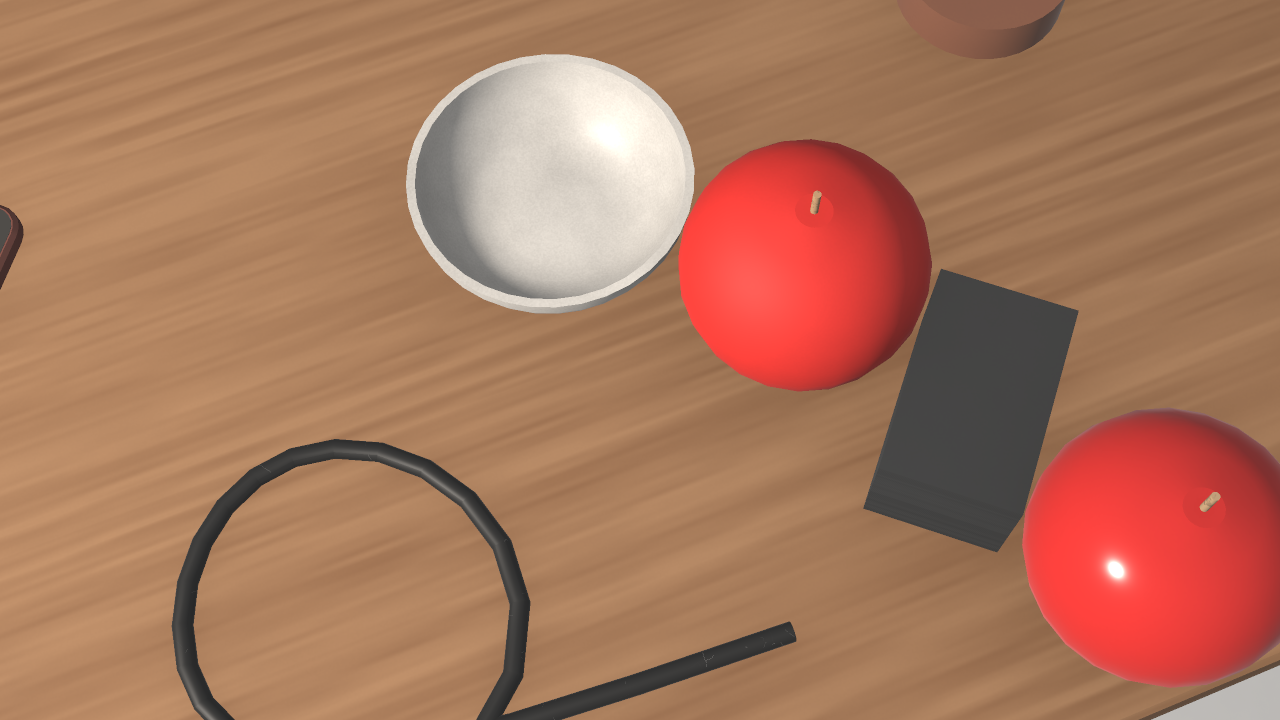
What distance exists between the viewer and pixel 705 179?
0.581 m

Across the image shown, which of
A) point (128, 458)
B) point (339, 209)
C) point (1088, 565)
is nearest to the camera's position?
point (1088, 565)

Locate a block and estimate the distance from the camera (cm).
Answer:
(972, 411), 50.2 cm

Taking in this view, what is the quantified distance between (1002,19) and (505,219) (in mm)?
193

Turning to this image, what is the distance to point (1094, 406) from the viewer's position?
54.6 cm

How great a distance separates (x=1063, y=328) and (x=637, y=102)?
0.166 metres

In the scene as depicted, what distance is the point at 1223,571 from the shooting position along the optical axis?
17.62 inches

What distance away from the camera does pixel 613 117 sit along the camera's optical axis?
57.5 cm

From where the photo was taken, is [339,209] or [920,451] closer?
[920,451]

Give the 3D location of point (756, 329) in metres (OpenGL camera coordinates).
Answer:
(0.036, 0.009, -0.496)

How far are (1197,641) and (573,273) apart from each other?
0.237 m

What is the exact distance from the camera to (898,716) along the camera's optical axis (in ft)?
1.661

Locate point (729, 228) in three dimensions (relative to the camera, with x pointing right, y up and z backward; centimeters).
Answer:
(2.7, 4.0, -49.7)

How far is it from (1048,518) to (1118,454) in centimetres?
2.8

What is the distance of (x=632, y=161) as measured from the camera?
575 millimetres

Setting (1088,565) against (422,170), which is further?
(422,170)

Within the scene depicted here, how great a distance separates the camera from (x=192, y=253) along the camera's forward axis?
572 mm

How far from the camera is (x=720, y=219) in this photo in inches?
19.70
